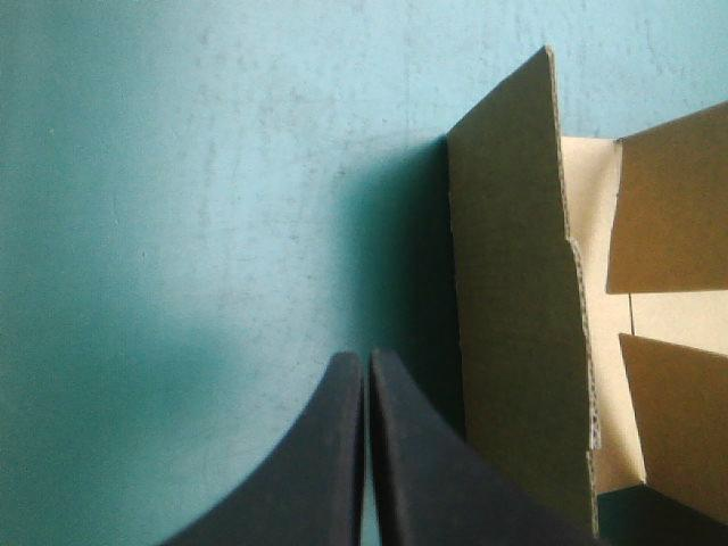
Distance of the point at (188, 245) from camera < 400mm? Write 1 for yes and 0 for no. 1
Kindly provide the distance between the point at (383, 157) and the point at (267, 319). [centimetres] Roughly 9.1cm.
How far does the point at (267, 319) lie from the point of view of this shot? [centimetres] 23.3cm or so.
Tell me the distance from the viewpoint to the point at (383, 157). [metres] The depth is 0.261m.
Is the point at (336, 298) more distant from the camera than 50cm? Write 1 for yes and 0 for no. 0
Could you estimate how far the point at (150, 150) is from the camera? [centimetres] 22.4cm or so.
